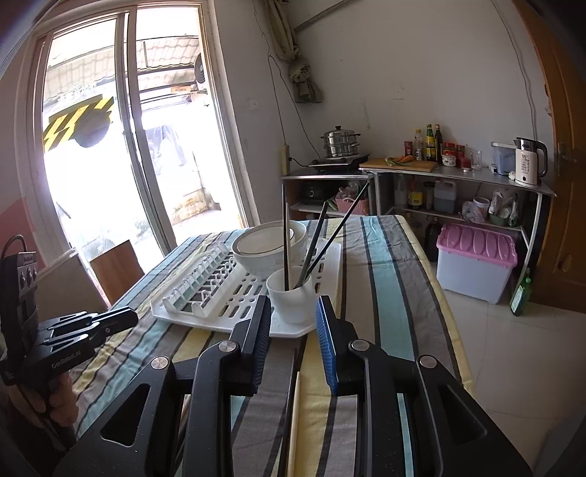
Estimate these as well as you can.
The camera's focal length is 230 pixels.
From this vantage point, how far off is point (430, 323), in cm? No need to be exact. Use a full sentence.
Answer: Measured from the camera, point (430, 323) is 27 cm away.
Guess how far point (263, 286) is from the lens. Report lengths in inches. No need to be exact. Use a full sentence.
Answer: The depth of point (263, 286) is 17 in.
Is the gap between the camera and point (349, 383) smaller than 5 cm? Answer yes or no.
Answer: No.
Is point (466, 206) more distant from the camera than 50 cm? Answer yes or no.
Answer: Yes.
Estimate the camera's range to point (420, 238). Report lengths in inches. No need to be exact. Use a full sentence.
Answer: Along the camera's viewing axis, point (420, 238) is 59 in out.
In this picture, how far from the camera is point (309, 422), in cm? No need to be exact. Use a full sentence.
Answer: The distance from the camera to point (309, 422) is 19 cm.
